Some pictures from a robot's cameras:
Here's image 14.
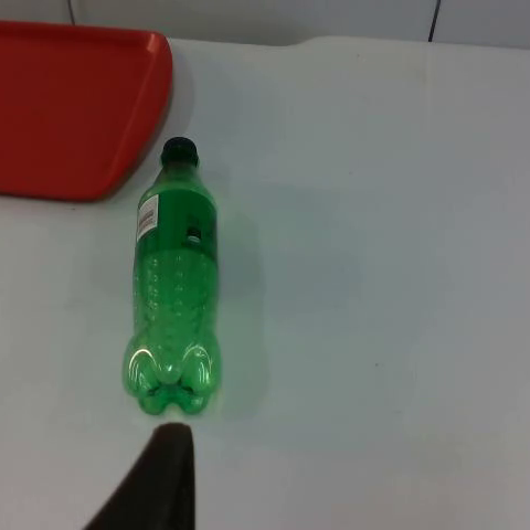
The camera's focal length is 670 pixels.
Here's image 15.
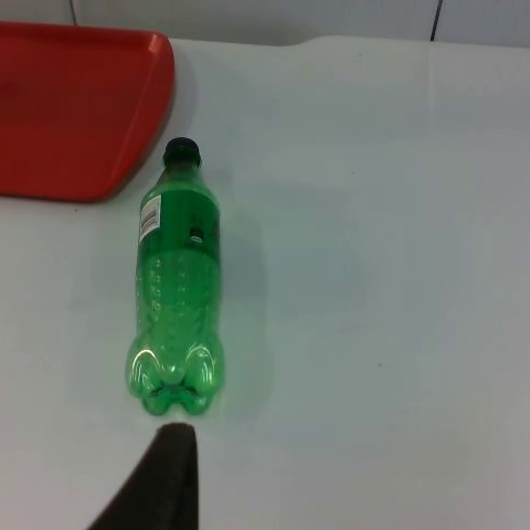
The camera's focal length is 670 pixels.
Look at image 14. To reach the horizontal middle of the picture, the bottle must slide right.
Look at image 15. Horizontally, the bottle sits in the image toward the left.
